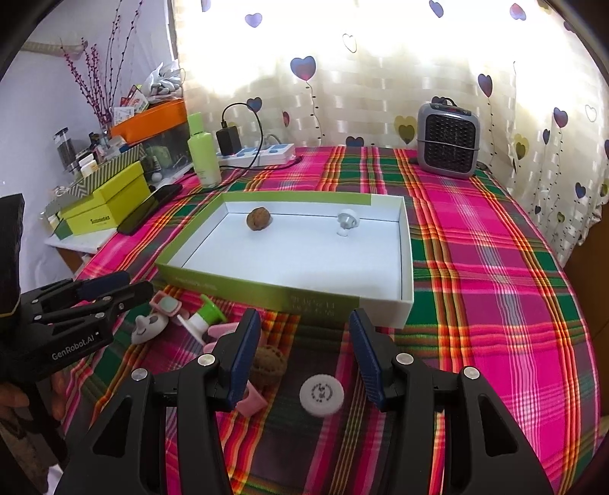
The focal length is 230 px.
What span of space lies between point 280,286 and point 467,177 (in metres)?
0.392

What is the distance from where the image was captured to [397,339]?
0.158 m

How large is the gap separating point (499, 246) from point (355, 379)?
0.232m

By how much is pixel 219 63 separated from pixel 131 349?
688 millimetres

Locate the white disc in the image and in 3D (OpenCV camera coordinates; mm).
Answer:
(322, 393), at (12, 82, 121)

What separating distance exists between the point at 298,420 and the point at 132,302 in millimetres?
146

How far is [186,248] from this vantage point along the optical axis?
0.254 m

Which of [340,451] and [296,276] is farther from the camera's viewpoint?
[296,276]

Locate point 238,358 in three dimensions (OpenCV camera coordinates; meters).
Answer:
(-0.023, 0.037, 0.076)

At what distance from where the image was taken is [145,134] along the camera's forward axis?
18.28 inches

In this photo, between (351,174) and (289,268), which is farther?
(351,174)

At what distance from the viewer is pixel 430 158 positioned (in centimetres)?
34.4

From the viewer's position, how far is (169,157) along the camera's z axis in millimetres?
549

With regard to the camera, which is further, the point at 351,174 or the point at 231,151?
the point at 231,151

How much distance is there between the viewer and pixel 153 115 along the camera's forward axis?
435 millimetres

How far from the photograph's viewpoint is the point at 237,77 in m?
0.480

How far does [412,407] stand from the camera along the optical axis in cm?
5.2

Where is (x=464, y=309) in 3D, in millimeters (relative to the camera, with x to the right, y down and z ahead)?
(140, 47, 163)
